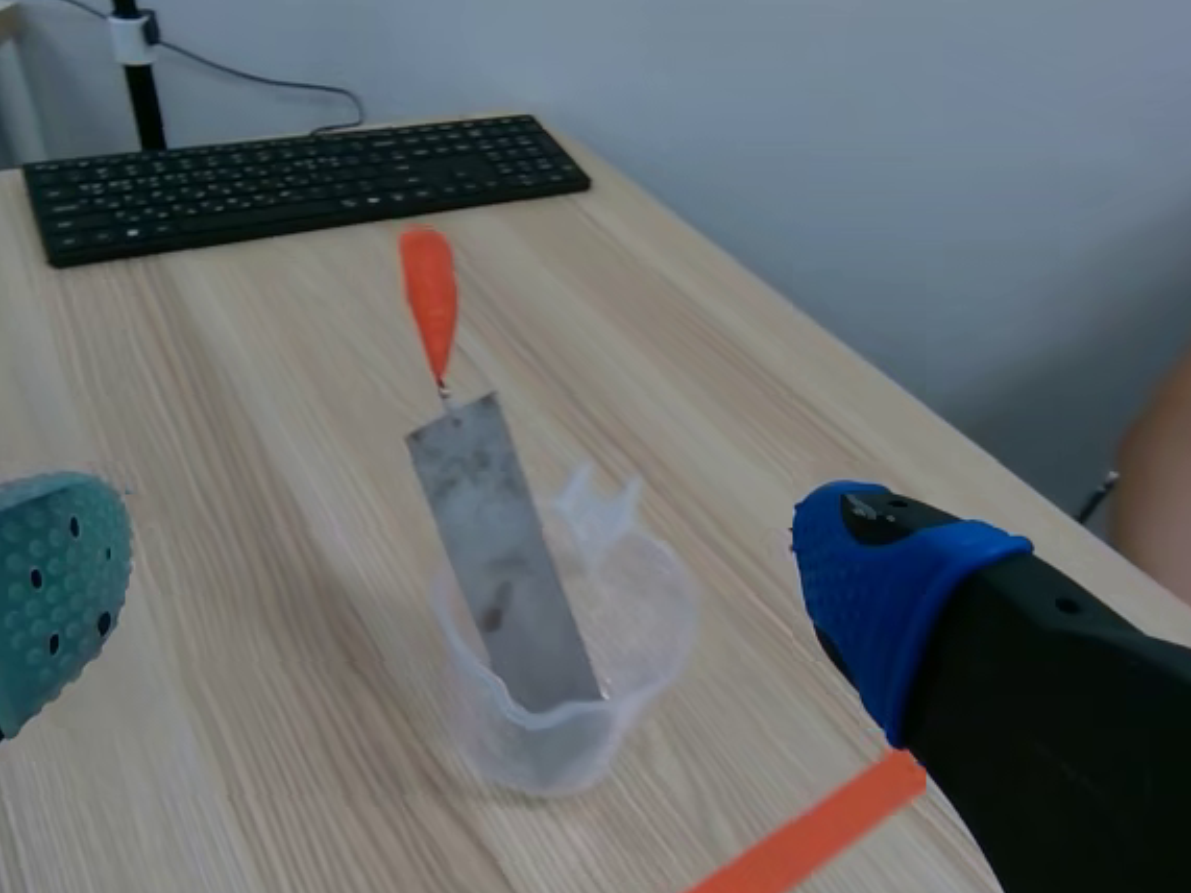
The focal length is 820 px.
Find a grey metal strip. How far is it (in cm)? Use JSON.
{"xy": [495, 547], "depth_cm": 29.7}
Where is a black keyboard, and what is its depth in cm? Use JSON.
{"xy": [307, 182], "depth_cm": 61.3}
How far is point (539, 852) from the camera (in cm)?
31.1
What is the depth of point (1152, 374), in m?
0.85
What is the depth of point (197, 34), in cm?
79.8
